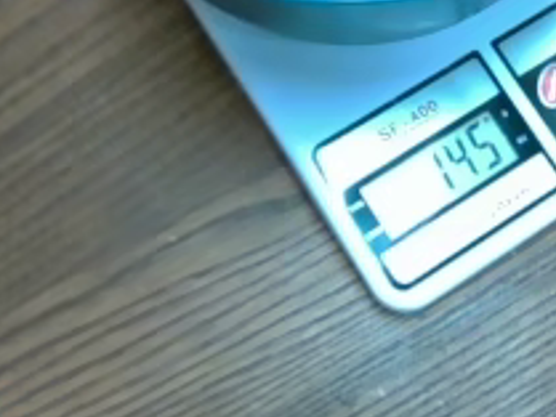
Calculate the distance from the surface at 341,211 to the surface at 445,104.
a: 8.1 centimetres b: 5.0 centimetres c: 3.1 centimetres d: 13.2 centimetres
b
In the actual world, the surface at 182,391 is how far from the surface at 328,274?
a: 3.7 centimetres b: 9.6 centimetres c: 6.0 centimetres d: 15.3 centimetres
c
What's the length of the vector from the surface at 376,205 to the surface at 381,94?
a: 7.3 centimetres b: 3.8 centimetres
b
